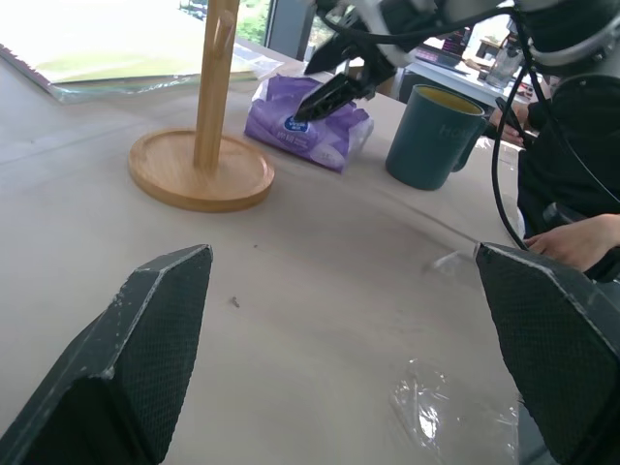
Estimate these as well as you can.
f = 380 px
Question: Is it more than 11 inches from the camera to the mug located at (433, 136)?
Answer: Yep

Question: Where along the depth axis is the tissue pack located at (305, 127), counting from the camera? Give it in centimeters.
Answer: Approximately 38.4 centimeters.

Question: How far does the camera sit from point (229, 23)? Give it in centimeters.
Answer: It's 25.2 centimeters away.

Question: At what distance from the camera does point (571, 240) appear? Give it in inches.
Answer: 26.3 inches, roughly.

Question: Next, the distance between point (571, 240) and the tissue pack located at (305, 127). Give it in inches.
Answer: It comes to 21.9 inches.

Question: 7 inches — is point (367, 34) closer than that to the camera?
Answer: Nope

